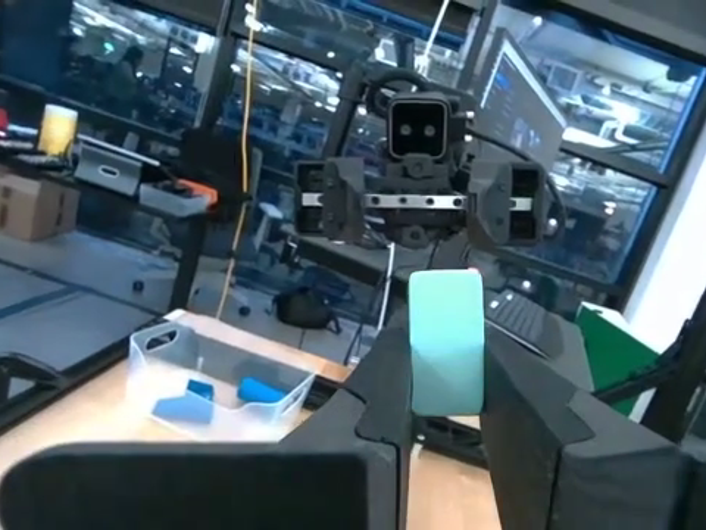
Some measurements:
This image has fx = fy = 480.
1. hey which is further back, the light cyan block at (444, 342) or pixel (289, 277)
The more distant is pixel (289, 277).
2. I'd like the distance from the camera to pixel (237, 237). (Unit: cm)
Roughly 263.4 cm from the viewpoint.
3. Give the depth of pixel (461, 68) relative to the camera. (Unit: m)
It's 3.280 m away.
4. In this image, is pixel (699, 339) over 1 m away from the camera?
No
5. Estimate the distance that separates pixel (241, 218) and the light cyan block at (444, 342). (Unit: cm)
259.3 cm or so.
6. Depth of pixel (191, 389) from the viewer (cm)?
Looks like 59.8 cm.
